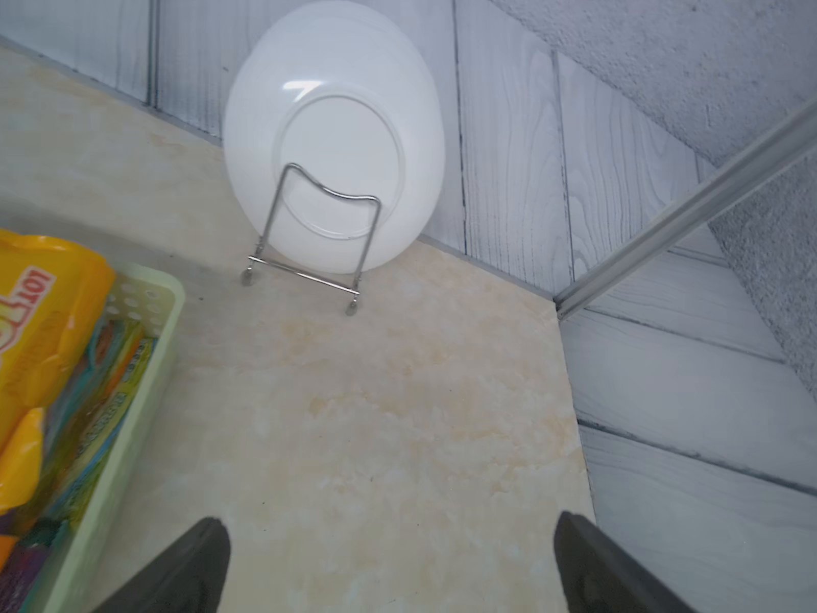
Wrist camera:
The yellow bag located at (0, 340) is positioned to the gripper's left.
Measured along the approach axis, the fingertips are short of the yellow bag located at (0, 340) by 3 inches.
